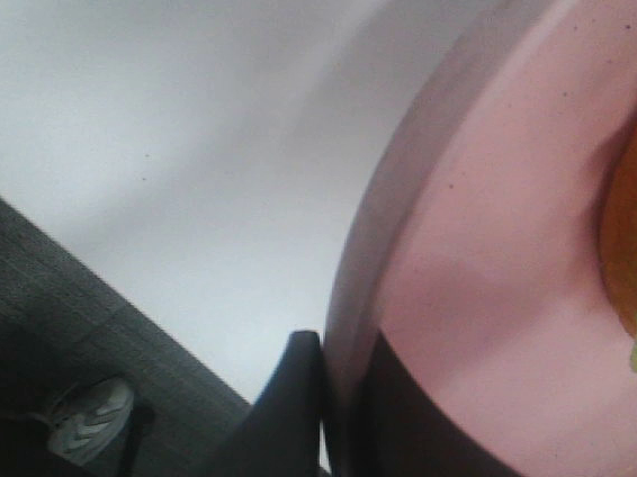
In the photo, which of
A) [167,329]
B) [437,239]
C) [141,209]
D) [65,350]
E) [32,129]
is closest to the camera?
[437,239]

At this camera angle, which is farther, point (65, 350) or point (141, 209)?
point (65, 350)

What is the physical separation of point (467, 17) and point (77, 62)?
5.13 inches

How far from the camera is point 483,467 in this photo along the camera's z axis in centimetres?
7.0

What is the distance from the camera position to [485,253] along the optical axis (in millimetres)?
125

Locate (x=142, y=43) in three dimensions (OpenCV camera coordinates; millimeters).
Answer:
(-51, -57, 164)

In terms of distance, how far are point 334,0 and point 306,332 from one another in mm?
114

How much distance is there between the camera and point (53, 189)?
0.18 meters

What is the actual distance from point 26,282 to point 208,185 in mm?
943

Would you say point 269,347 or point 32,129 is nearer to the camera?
point 32,129

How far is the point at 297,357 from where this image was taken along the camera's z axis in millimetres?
103

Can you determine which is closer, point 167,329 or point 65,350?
point 167,329

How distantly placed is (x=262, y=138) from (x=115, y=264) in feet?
0.22

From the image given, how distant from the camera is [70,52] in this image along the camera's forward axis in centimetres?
15.9

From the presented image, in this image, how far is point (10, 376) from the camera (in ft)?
3.58

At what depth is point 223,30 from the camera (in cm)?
17.1

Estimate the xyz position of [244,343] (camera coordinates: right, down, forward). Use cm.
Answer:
(-3.1, 4.4, 23.9)

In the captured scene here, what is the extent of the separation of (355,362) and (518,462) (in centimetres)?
8.3

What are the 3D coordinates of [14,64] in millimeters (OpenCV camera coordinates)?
(-84, -48, 157)

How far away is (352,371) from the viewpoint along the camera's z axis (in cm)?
9.7

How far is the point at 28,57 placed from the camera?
0.515 ft

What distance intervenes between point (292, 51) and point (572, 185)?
0.10 m

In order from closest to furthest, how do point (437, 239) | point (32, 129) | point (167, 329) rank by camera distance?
point (437, 239) → point (32, 129) → point (167, 329)
